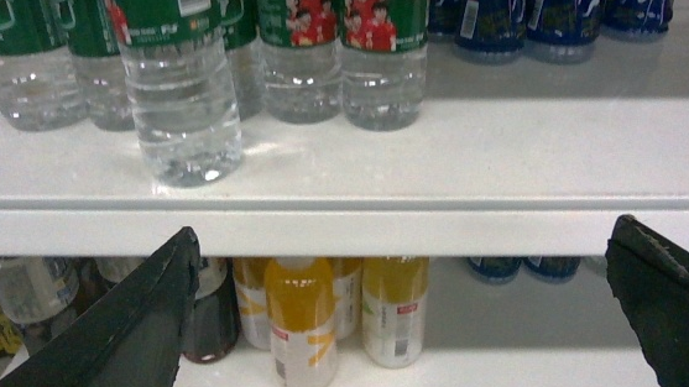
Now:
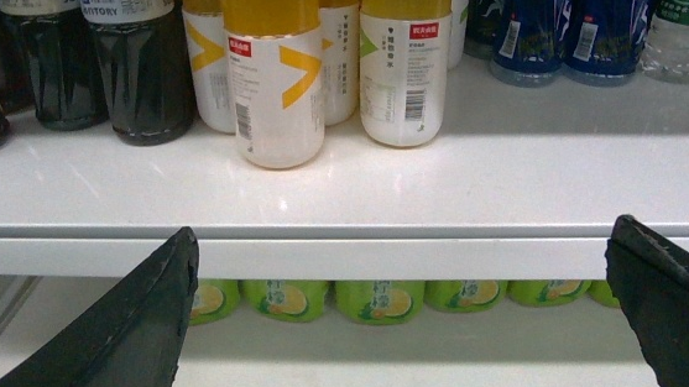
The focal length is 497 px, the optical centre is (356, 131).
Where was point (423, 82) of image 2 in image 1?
[409, 335]
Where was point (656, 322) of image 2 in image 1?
on the gripper
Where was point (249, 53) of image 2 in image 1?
[287, 340]
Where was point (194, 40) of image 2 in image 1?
[244, 302]
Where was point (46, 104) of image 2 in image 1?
hidden
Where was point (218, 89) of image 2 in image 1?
[260, 330]
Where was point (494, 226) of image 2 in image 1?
out of view
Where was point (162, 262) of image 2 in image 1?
on the gripper
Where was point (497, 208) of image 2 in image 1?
out of view
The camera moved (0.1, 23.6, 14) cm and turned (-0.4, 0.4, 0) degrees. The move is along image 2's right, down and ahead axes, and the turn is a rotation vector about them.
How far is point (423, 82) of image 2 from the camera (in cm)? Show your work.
Same point in image 1: (409, 335)
Lens distortion: small
Without the rotation = (409, 335) rotated by (0.4, -0.4, 0) degrees = (405, 331)
Parallax in y = 331 - 82 = 249 px
Pixels from centre = 331 - 131 = 200 px
Depth = (focal length * move down - pixels from centre * move ahead) / parallax = (497 * 23.6 - 200 * 14) / 249 = (11729.2 - 2800) / 249 = 8929.2 / 249 = 35.9 cm
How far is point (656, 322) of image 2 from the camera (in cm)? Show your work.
Same point in image 1: it moves with the camera, so can't triangulate
Depth by eye: about 8.6 cm
